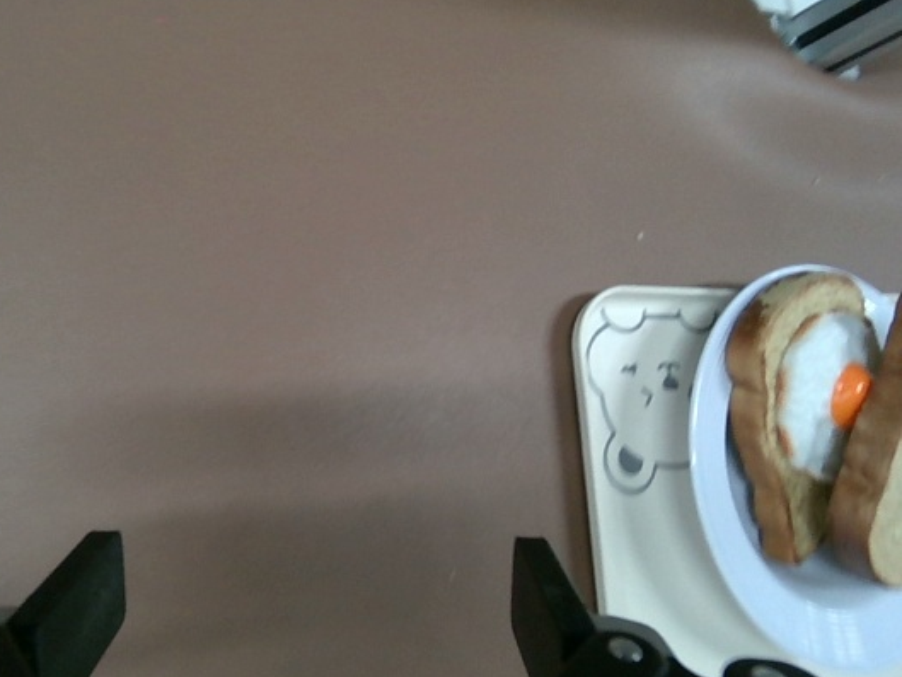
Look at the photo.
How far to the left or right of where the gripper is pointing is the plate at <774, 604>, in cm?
right 23.1 cm
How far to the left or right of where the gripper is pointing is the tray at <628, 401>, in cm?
right 15.9 cm
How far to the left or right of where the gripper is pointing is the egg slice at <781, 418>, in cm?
right 23.1 cm
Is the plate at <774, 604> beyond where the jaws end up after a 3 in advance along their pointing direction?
yes
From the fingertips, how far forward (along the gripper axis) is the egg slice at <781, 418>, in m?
0.182 m
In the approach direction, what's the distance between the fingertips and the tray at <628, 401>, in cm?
20.6 cm
